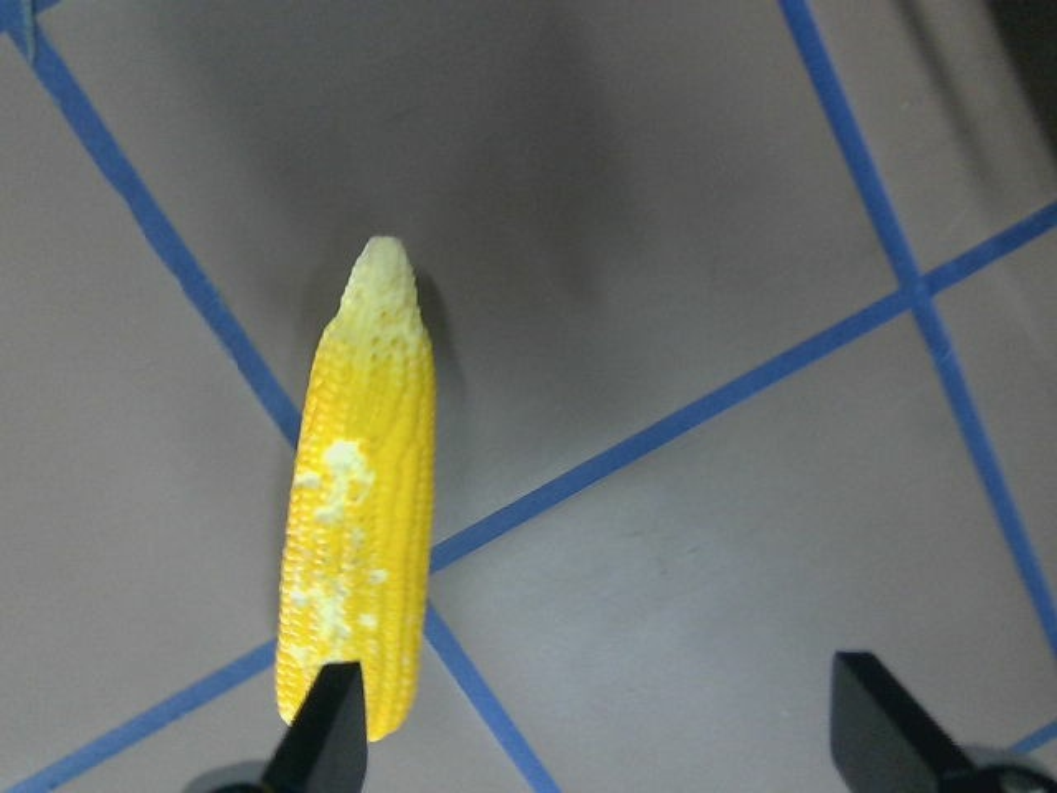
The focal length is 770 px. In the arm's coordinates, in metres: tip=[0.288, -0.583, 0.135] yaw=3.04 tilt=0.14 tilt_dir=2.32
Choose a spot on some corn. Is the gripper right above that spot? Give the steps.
Corn: pixel (365, 514)
Spot straight below the gripper: (526, 466)
Error right in the picture ~ -0.058 m
Error up in the picture ~ 0.000 m
Picture right, in the arm's axes = (cos(yaw), sin(yaw)) = (cos(3.04), sin(3.04)) = (-0.995, 0.101)
Picture up, in the arm's axes = (-sin(yaw), cos(yaw)) = (-0.101, -0.995)
Move = error right * picture right + error up * picture up = -0.058 * (-0.995, 0.101) + 0.000 * (-0.101, -0.995) = (0.058, -0.006) m
Target = tip + move = (0.288, -0.583) + (0.058, -0.006) = (0.346, -0.589) m
Length of the move = sqrt(0.058**2 + (-0.006)**2) = 0.058 m
Lined up (within 0.02 m)? 0.058 >= 0.02, so no
